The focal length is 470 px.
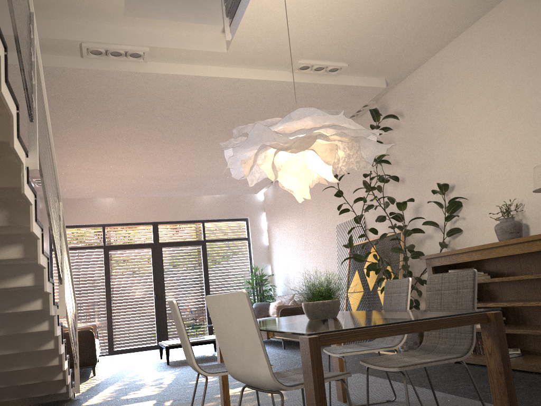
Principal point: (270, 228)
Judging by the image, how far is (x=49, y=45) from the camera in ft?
15.2

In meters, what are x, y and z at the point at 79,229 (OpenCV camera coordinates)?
(-4.29, 0.02, 10.50)

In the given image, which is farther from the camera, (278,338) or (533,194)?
(533,194)

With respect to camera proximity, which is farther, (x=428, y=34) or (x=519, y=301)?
(x=428, y=34)

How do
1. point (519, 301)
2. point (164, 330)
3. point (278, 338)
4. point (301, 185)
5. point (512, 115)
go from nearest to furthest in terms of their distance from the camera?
point (278, 338) → point (301, 185) → point (519, 301) → point (512, 115) → point (164, 330)

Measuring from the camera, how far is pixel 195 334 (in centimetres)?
1092

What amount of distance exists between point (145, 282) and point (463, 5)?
8508mm

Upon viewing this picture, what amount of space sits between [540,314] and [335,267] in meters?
4.20

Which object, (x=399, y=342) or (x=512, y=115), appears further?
(x=512, y=115)

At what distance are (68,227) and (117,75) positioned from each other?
620 cm

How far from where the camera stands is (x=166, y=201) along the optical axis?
436 inches

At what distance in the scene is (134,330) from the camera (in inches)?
414

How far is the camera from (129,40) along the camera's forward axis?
187 inches

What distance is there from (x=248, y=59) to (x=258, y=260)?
6827 mm

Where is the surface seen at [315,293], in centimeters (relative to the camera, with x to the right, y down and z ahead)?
(28, 40, 291)

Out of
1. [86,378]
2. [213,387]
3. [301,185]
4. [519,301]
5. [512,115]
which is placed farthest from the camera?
[86,378]

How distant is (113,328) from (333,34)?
8048 mm

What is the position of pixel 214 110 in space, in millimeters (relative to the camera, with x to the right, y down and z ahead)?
(-754, -1580, 6268)

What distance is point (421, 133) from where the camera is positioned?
5.92 m

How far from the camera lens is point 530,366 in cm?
404

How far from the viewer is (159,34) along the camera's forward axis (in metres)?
4.87

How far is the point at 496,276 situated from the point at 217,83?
148 inches

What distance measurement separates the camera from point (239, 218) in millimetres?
11596
